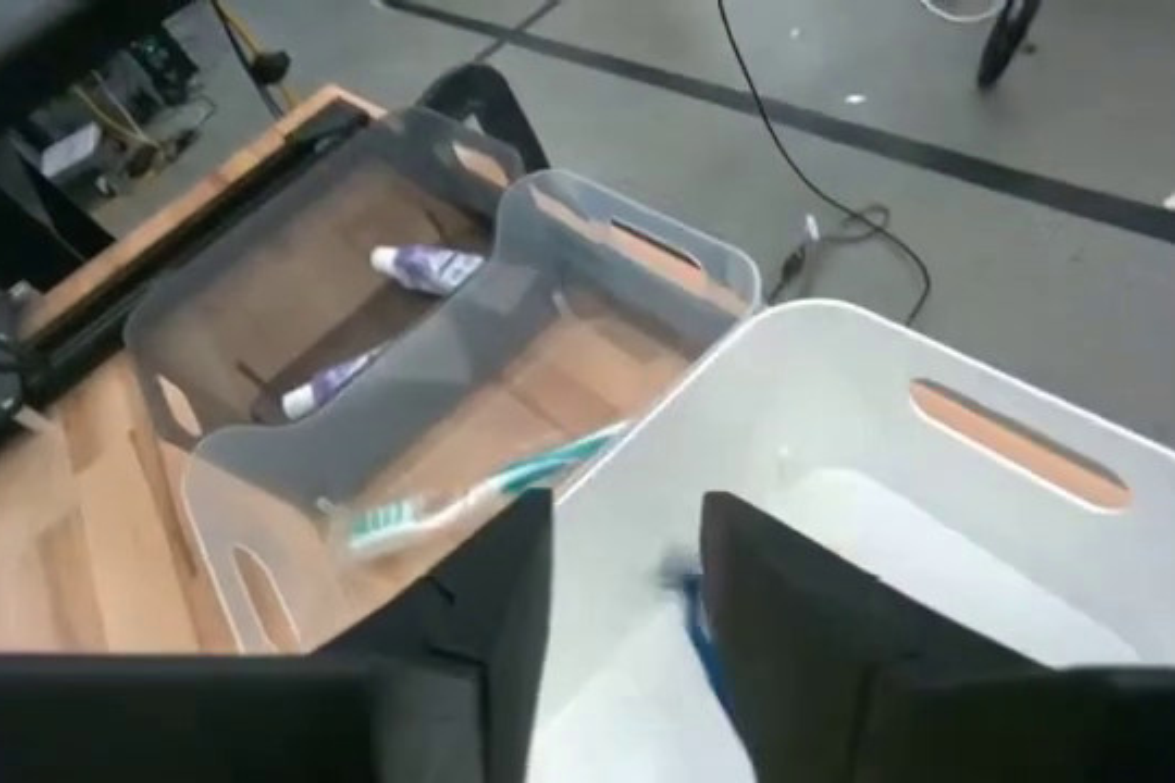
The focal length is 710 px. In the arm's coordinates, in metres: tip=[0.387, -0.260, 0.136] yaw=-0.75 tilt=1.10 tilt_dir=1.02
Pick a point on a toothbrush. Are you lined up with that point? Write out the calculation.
Toothbrush: pixel (377, 531)
Spot straight below the gripper: (783, 746)
Error right in the image ≈ -0.163 m
Error up in the image ≈ 0.103 m
Image right, in the arm's axes = (cos(yaw), sin(yaw)) = (cos(-0.75), sin(-0.75)) = (0.732, -0.682)
Image up, in the arm's axes = (-sin(yaw), cos(yaw)) = (0.682, 0.732)
Move = error right × image right + error up × image up = -0.163 × (0.732, -0.682) + 0.103 × (0.682, 0.732) = (-0.049, 0.187) m
Target = tip + move = (0.387, -0.260) + (-0.049, 0.187) = (0.338, -0.073) m
Distance to move = √((-0.049)² + 0.187²) = 0.193 m
Lined up (within 0.02 m)? 0.193 ≥ 0.02, so no
